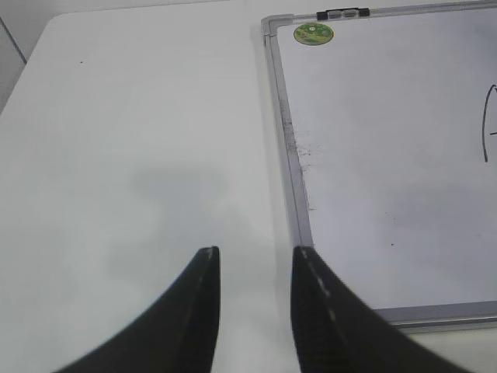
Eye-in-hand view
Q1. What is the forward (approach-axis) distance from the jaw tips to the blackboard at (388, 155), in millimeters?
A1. 272

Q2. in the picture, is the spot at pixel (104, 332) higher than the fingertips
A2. no

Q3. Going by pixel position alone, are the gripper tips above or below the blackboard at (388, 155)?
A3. below

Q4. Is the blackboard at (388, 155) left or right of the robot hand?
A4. right

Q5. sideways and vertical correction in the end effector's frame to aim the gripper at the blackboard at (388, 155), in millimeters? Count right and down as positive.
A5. 138, 46

